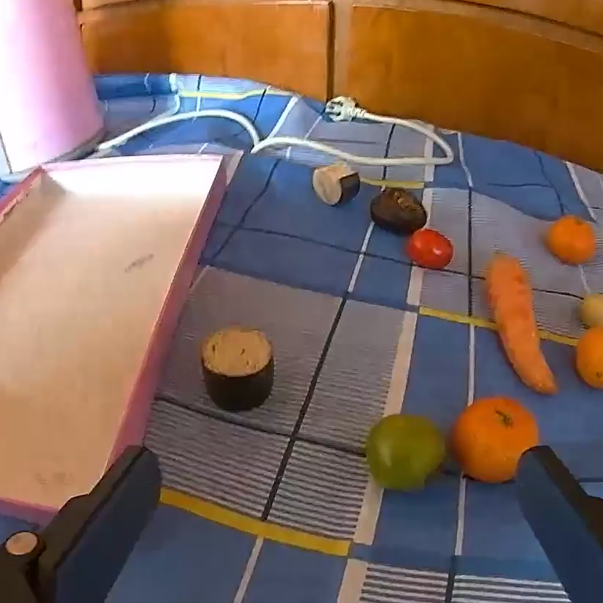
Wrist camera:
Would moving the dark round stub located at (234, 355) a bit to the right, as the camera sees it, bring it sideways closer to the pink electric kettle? no
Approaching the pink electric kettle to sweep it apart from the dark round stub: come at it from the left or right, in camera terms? right
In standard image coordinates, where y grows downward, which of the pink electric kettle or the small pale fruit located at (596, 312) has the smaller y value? the pink electric kettle
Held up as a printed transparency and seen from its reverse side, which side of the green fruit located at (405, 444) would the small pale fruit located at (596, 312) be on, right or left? left
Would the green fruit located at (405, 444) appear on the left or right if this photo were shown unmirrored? right
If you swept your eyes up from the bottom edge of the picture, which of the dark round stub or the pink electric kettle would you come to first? the dark round stub
